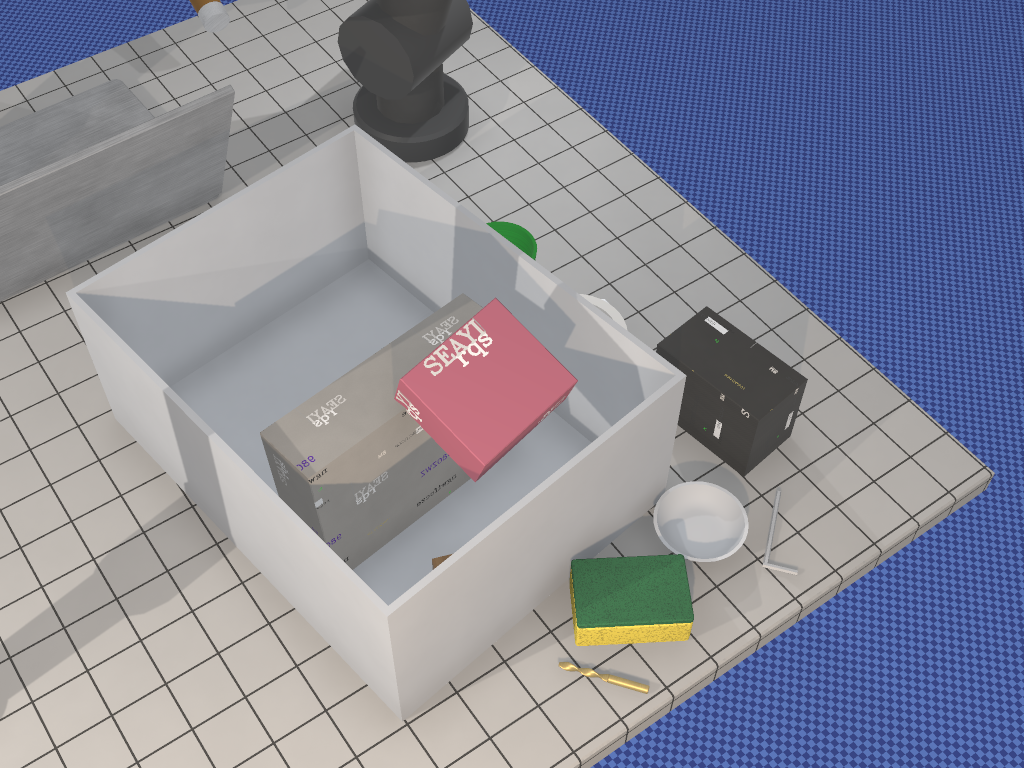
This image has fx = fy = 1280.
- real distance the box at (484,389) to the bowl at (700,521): 254 mm
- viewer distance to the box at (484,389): 960 mm
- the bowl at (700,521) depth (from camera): 1096 mm
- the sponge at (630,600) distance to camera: 1011 mm
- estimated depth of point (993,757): 1706 mm
